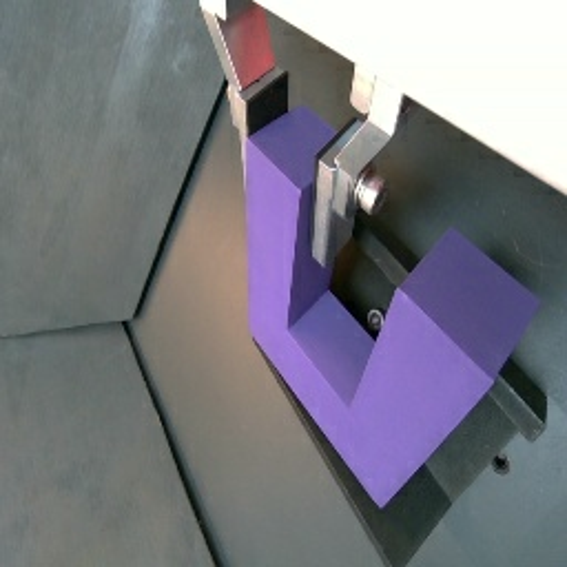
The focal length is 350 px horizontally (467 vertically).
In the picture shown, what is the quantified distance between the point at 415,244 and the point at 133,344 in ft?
0.987

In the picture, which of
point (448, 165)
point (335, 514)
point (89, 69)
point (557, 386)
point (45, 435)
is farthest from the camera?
point (45, 435)

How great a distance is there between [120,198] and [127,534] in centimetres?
21.9

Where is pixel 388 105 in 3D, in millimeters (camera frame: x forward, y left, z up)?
(97, -31, 38)

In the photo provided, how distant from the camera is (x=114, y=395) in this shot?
1.110 feet

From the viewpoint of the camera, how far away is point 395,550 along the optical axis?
0.520 feet

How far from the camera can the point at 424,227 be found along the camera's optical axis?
0.617 feet

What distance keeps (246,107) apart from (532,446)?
167 millimetres

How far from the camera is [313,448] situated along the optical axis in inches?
8.96

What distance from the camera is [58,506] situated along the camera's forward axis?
0.296 metres

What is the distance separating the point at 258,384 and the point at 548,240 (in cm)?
18.6

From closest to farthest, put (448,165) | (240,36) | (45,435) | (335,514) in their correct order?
(240,36), (448,165), (335,514), (45,435)

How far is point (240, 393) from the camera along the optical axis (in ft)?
0.885

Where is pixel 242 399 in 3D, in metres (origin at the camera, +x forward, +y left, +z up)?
(0.268, 0.027, -0.068)

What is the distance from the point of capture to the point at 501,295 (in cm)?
10.1

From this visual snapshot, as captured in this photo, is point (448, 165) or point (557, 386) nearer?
point (557, 386)

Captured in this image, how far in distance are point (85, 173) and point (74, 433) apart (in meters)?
0.182

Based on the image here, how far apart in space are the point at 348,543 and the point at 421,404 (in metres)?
0.134

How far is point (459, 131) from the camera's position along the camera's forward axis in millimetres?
179

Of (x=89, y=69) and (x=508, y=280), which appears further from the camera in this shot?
(x=89, y=69)

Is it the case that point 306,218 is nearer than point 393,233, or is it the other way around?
point 306,218

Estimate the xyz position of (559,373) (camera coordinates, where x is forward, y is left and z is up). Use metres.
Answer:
(0.151, -0.124, -0.030)

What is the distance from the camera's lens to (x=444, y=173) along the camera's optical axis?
0.182 m
